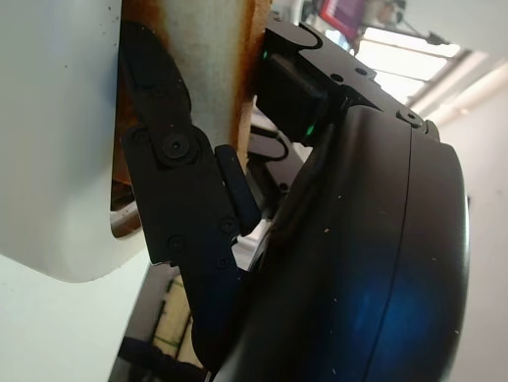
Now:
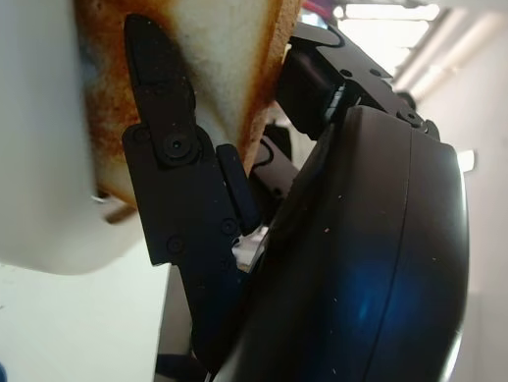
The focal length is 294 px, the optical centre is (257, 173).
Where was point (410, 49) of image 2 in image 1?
[425, 82]
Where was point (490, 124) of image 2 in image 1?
[489, 170]
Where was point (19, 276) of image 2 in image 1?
hidden
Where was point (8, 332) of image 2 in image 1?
out of view
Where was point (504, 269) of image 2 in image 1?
[476, 314]
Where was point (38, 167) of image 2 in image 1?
[63, 180]
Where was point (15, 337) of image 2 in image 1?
out of view
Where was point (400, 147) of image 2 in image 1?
on the gripper
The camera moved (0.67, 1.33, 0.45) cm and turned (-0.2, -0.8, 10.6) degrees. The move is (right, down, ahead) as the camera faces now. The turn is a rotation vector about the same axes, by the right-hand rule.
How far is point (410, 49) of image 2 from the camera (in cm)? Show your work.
Match in image 1: (425, 82)
Lens distortion: small
Corrected for the turn = (425, 82) rotated by (0.2, 0.8, -10.6) degrees = (411, 50)
Shift in x = 411 - 410 = 1 px, too small to triangulate
Depth by eye ~ 323.4 cm
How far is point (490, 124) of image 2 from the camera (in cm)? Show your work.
Match in image 1: (489, 170)
Lens distortion: small
Corrected for the turn = (489, 170) rotated by (0.2, 0.8, -10.6) degrees = (491, 125)
Shift in x = 491 - 490 = 1 px, too small to triangulate
Depth by eye ~ 282.8 cm
